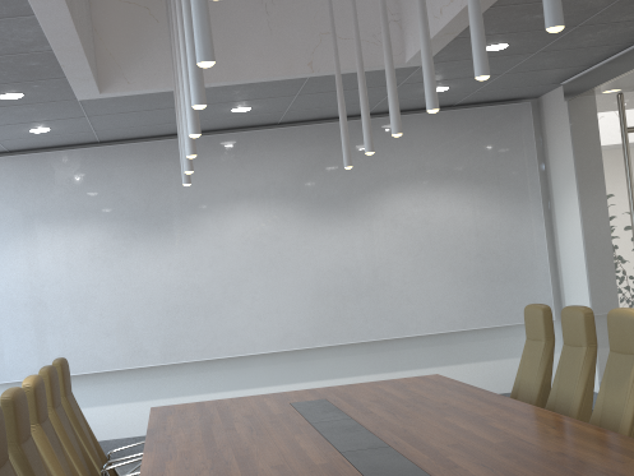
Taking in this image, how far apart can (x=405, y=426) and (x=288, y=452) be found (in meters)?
0.82

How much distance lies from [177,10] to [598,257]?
6.80 m

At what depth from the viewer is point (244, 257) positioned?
12.5 metres

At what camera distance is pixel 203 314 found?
12.4 metres

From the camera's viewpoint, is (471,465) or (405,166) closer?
(471,465)

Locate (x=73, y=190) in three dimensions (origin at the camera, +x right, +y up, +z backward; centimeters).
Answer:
(-268, 52, -1229)

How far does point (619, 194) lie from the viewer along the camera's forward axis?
1109 cm

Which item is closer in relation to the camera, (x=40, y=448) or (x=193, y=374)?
(x=40, y=448)

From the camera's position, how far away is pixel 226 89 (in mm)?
10047

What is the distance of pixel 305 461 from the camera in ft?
18.2

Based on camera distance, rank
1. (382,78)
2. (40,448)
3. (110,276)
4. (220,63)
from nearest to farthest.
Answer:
(40,448)
(220,63)
(382,78)
(110,276)

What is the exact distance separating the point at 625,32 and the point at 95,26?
4.42 metres

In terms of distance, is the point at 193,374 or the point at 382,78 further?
the point at 193,374

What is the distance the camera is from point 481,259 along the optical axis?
12.8m

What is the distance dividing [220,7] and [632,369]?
15.7ft

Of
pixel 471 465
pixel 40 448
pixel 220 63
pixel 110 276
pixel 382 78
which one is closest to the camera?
pixel 471 465

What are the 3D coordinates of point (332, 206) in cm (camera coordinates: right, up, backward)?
(16, 35, -1265)

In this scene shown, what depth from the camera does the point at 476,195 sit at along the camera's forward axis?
1286 cm

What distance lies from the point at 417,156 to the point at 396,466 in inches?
311

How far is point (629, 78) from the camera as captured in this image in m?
10.6

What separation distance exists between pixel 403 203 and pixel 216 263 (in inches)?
86.6

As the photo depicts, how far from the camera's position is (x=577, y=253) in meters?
12.4

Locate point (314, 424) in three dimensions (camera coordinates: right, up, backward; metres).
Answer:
(-0.02, -1.13, -6.87)
